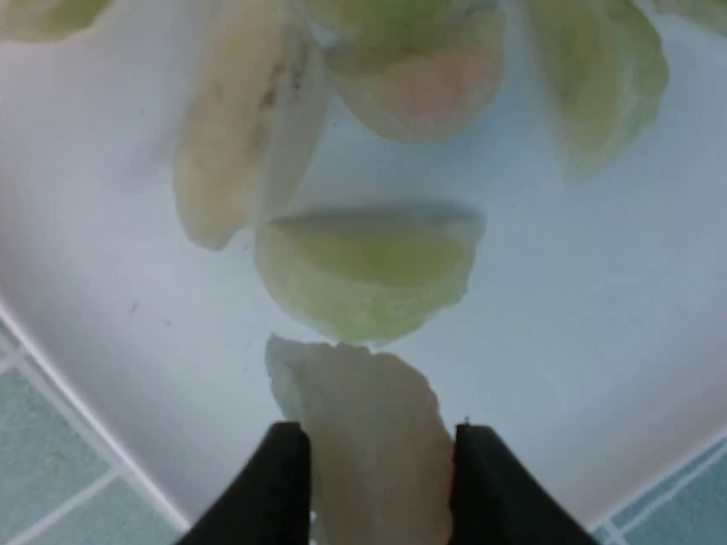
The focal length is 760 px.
Prompt: Depth of the crinkled cream dumpling at (363, 402) from the viewer?
Response: 4.2 inches.

Prompt: Depth of the surface at (415, 235) from the viewer?
Response: 7.6 inches.

Prompt: Depth of the surface at (2, 369) from the viewer?
Response: 7.5 inches.

Prompt: Depth of the surface at (226, 475) from the viewer?
Response: 7.9 inches.

Prompt: Depth of the surface at (177, 90) from the viewer?
Response: 7.2 inches.

